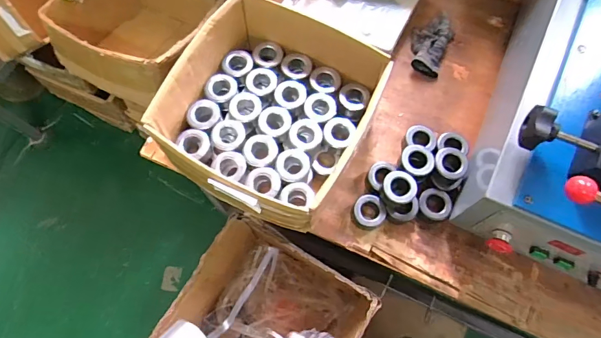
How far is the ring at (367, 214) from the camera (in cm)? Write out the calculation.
Edges: (369, 194), (369, 229)
Physical span ≈ 6.7 cm
Span in the image = 229 - 194 = 35 px
Focal length ≈ 400 px
Depth = focal length × physical span / span in the image = 400 × 6.7 / 35 = 76.6 cm
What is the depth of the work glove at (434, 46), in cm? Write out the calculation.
Edges: (443, 14), (419, 73)
Physical span ≈ 14.1 cm
Span in the image = √((443 - 419)² + (73 - 14)²) = 64 px
Depth = focal length × physical span / span in the image = 400 × 14.1 / 64 = 88.1 cm
